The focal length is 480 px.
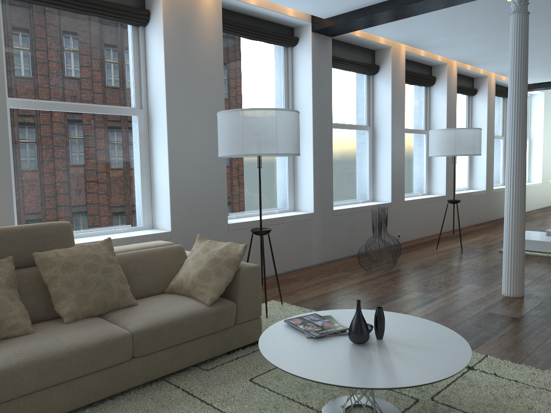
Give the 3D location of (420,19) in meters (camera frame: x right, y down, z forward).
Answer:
(1.75, -2.26, 5.76)

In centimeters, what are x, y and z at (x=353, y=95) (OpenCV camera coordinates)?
(116, -165, 709)

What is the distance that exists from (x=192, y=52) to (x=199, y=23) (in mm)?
314

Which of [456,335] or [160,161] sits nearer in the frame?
[456,335]

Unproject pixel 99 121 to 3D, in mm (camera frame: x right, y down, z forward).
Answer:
(-1596, -773, 4322)

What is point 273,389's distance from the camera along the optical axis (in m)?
2.70

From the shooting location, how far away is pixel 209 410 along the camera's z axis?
248 centimetres

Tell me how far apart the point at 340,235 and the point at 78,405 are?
4427 mm

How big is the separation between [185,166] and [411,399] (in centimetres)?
297

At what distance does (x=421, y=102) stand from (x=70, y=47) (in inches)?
245

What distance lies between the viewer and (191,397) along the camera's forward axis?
8.58 feet

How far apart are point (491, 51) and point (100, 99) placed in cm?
609

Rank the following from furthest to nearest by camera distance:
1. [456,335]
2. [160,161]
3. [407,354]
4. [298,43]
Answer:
[298,43] → [160,161] → [456,335] → [407,354]

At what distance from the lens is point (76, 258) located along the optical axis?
294cm

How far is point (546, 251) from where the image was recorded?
644 cm

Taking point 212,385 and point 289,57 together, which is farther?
point 289,57

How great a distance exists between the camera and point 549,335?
3.50m

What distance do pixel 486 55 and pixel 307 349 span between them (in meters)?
7.18

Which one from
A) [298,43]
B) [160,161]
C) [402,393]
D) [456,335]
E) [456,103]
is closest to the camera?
[456,335]

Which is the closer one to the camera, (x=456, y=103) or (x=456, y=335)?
(x=456, y=335)

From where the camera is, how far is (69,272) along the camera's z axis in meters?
2.86

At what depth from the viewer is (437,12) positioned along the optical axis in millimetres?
5482

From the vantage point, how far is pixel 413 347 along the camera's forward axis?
7.42 ft
